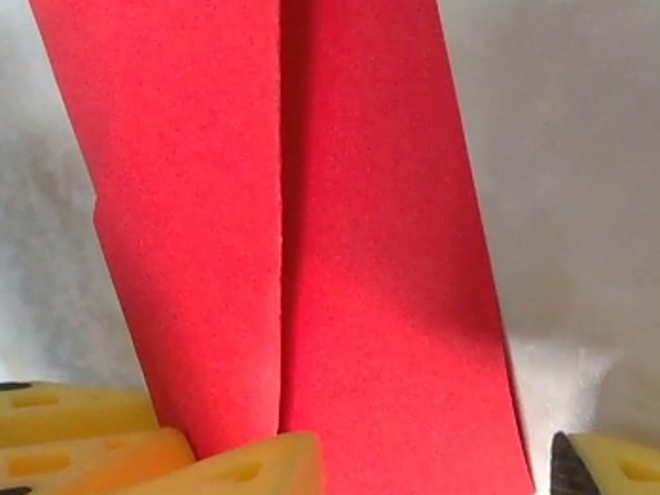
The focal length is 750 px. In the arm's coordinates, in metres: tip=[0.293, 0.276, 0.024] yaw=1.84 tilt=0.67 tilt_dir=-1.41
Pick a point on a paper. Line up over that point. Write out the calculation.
Paper: at (346, 200)
Where the gripper would land: (505, 410)
Error right in the picture ≈ -0.027 m
Error up in the picture ≈ 0.026 m
Picture right, in the arm's axes = (cos(yaw), sin(yaw)) = (cos(1.84), sin(1.84)) = (-0.266, 0.964)
Picture up, in the arm's axes = (-sin(yaw), cos(yaw)) = (-0.964, -0.266)
Move = error right × picture right + error up × picture up = -0.027 × (-0.266, 0.964) + 0.026 × (-0.964, -0.266) = (-0.018, -0.033) m
Target = tip + move = (0.293, 0.276) + (-0.018, -0.033) = (0.275, 0.243) m
Length of the move = √((-0.018)² + (-0.033)²) = 0.038 m
Lined up before the move (within 0.02 m)? 0.038 ≥ 0.02, so no
